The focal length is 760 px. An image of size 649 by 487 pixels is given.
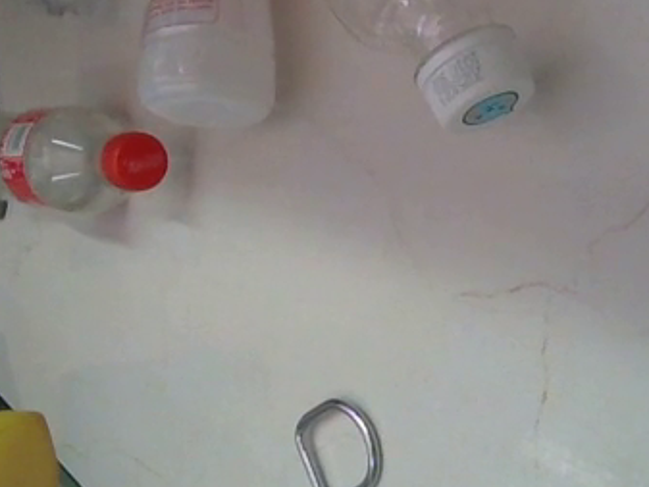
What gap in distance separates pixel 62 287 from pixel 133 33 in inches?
8.05

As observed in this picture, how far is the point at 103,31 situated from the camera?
0.48 meters

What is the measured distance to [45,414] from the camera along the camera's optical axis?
601 millimetres

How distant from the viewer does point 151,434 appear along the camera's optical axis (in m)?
0.46

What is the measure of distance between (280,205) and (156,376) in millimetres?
158

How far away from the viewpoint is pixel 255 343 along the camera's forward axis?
366 mm

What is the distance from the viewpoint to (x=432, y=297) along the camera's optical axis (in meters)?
0.27

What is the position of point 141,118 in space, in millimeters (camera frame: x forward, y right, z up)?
(449, -107, 74)

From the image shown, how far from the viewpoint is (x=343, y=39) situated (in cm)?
30.2

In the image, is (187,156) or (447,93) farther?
(187,156)

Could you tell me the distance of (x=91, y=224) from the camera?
20.13 inches

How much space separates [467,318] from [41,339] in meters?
0.43

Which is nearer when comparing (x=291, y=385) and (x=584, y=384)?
(x=584, y=384)

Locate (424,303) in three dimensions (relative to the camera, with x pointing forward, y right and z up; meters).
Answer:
(0.276, 0.037, -0.021)

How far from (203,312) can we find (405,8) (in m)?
0.23

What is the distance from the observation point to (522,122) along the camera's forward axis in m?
0.24

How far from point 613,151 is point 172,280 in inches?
10.87

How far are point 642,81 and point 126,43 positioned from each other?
1.116ft

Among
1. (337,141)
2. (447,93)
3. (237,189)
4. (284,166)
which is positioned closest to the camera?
(447,93)

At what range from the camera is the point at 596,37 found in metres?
0.21

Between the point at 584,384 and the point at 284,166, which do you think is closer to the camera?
the point at 584,384

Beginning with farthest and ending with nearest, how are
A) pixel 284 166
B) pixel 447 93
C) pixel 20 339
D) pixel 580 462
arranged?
pixel 20 339 → pixel 284 166 → pixel 580 462 → pixel 447 93

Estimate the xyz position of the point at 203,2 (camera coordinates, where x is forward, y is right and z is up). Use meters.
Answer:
(0.292, -0.047, 0.094)
